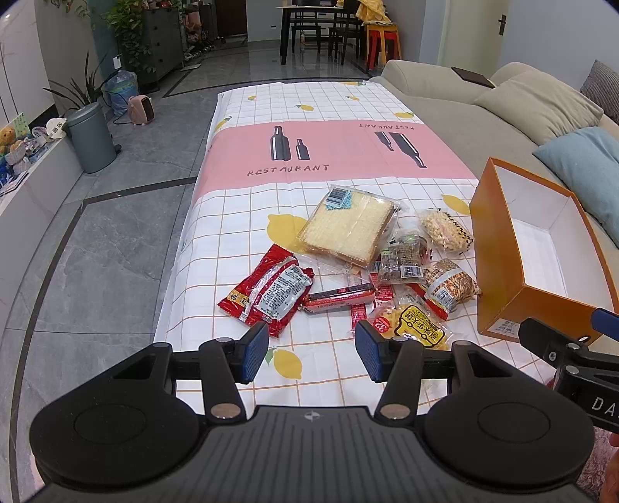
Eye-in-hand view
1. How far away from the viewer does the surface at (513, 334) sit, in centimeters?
30.7 cm
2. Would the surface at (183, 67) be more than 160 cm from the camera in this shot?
yes
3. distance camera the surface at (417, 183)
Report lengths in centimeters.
54.0 cm
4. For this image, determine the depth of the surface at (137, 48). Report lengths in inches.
73.5 in
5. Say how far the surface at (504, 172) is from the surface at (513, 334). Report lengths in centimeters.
29.5 cm
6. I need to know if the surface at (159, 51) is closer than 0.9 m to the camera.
no
